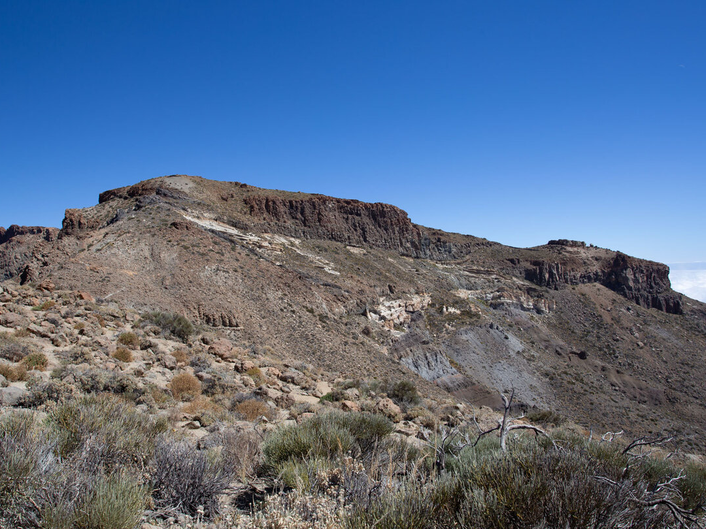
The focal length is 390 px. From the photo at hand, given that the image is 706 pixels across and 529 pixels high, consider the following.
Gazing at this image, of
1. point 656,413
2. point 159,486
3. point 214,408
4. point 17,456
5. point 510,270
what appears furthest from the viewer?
point 510,270

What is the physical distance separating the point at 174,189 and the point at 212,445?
34451mm

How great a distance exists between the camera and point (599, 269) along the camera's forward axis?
209 feet

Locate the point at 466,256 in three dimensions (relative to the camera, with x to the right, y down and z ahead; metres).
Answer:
(17.44, -1.23, 61.33)

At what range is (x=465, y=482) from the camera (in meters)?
3.51

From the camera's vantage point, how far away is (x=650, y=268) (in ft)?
210

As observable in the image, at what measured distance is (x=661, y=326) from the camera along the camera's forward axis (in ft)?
176

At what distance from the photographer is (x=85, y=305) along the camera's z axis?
13.3 metres

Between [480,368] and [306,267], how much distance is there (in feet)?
53.6

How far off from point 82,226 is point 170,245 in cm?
862

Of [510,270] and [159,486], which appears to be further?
[510,270]

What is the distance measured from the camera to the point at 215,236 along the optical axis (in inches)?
1111

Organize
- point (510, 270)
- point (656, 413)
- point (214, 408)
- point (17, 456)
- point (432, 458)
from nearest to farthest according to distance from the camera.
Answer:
point (17, 456) → point (432, 458) → point (214, 408) → point (656, 413) → point (510, 270)

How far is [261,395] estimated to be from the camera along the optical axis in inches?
396

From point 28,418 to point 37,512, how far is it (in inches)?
60.3

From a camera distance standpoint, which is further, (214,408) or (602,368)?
(602,368)

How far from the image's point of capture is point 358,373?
65.1 ft

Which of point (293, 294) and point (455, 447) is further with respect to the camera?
point (293, 294)

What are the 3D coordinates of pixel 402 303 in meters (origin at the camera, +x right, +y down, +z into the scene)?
(4.19, 3.43, 34.07)

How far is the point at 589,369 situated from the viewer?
132 feet

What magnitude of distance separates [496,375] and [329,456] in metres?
30.9

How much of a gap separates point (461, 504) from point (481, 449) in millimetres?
2433

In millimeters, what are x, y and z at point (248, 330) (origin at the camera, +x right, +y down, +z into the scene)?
(-5471, 3459, 19732)
